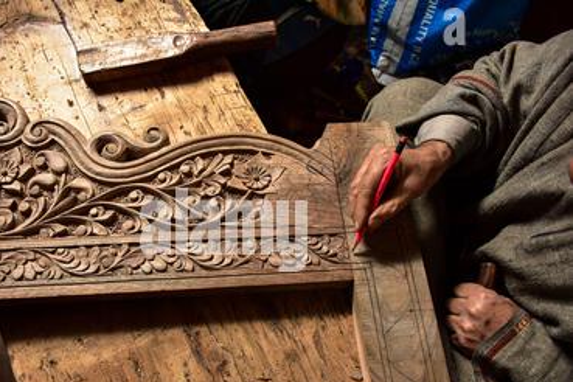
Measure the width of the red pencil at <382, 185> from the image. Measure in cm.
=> 0.8 cm
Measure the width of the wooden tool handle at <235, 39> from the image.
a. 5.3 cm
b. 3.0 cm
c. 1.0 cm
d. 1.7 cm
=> b
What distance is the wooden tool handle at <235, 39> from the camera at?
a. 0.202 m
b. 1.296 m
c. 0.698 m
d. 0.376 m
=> b
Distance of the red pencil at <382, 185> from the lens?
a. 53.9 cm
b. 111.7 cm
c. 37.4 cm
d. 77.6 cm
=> b
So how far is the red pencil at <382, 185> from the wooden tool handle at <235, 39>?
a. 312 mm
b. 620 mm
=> a
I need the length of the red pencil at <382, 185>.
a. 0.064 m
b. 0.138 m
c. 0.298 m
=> b
